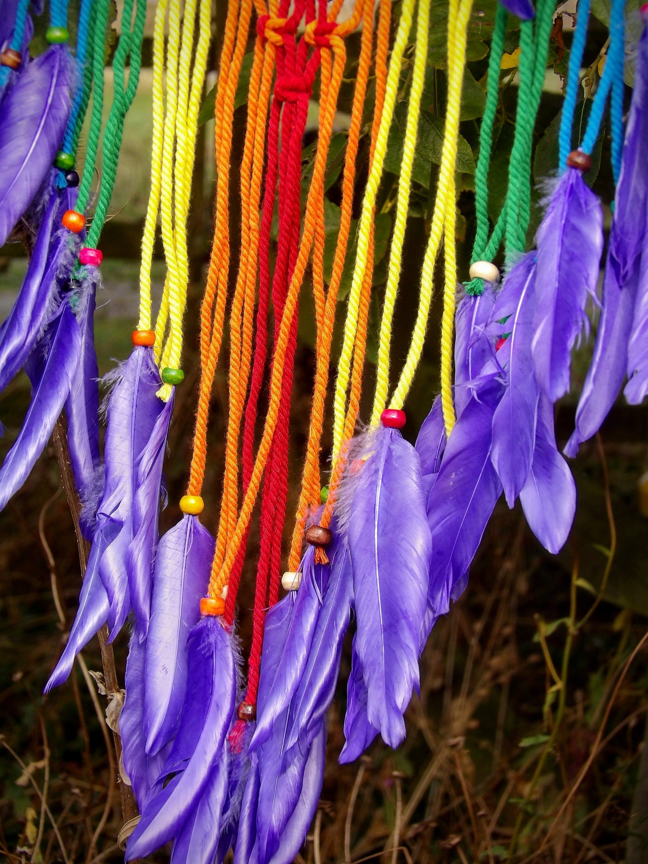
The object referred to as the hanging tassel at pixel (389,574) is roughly 12.5 centimetres long.
